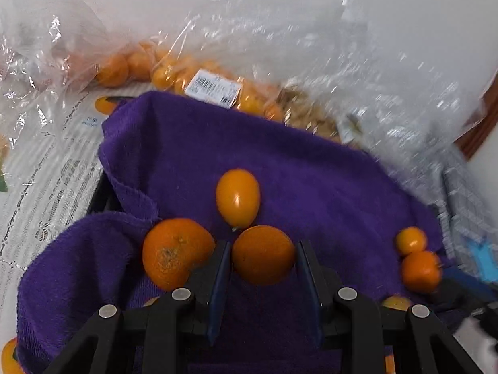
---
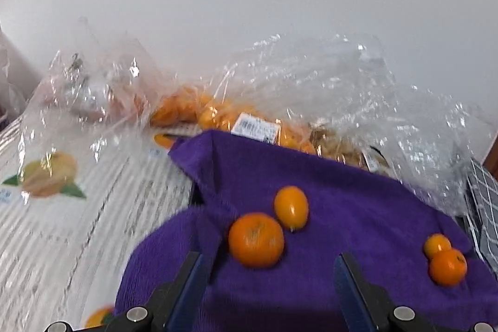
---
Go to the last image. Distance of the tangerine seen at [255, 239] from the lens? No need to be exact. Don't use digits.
One hundred ninety-five millimetres
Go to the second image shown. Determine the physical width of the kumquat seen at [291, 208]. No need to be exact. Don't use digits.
Thirty-two millimetres
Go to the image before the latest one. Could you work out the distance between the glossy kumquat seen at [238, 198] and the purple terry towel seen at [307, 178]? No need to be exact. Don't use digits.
One hundred seven millimetres
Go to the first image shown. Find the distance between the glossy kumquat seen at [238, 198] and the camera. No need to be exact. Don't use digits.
One hundred sixty-three millimetres
